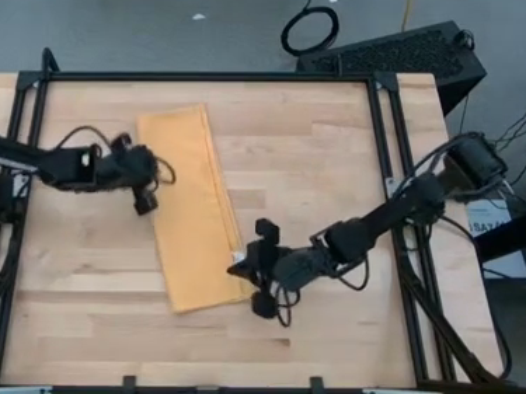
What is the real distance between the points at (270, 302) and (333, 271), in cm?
13.8
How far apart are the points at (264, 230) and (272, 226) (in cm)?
3.0
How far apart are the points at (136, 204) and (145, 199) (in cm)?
2.6
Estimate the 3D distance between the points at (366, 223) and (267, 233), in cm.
20.7
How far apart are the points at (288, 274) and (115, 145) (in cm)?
45.7
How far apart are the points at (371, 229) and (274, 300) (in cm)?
23.3
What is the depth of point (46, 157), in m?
0.791
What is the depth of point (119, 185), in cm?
91.1
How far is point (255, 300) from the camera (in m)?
0.812
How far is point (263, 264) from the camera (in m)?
0.796
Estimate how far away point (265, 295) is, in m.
0.817
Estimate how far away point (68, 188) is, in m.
0.827
